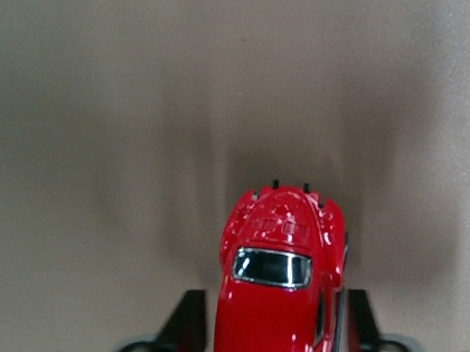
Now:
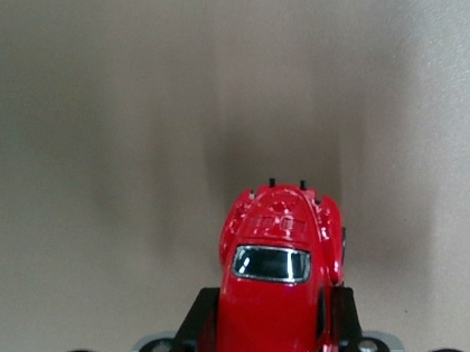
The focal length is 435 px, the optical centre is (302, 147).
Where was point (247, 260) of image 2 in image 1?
moved
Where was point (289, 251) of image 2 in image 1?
moved
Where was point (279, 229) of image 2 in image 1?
moved
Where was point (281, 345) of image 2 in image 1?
moved
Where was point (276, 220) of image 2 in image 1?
moved
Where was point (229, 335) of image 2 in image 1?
moved
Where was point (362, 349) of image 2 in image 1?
on the gripper
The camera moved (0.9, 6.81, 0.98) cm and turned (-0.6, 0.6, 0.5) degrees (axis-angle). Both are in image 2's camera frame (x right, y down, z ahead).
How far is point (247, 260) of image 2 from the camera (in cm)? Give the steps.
Same point in image 1: it moved, so can't triangulate
Estimated depth ≈ 13.6 cm
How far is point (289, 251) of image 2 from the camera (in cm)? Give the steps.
Same point in image 1: it moved, so can't triangulate
Estimated depth ≈ 13.5 cm
